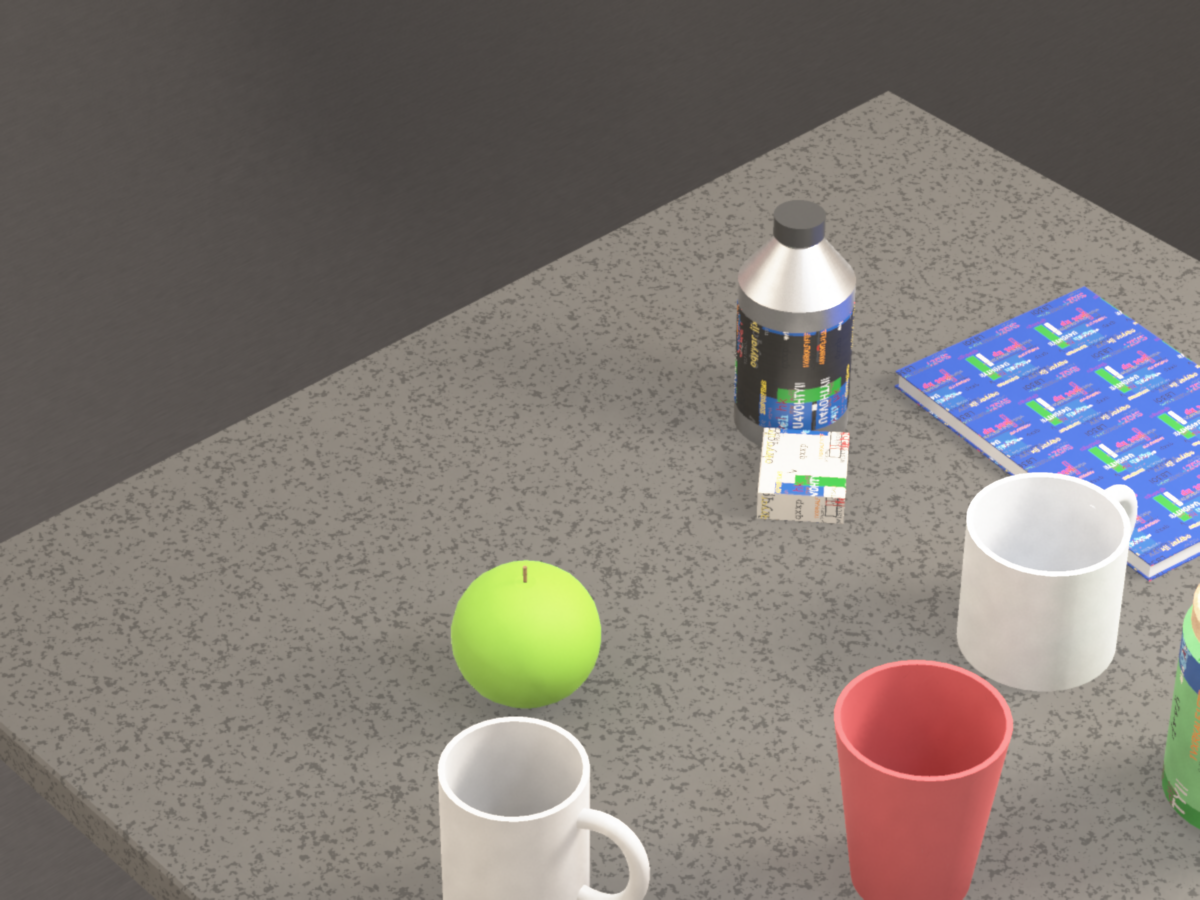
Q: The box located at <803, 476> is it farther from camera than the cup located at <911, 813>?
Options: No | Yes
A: Yes
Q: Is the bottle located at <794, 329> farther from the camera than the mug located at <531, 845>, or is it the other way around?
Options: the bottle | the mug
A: the bottle
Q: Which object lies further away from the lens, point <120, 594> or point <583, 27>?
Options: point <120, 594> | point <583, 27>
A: point <583, 27>
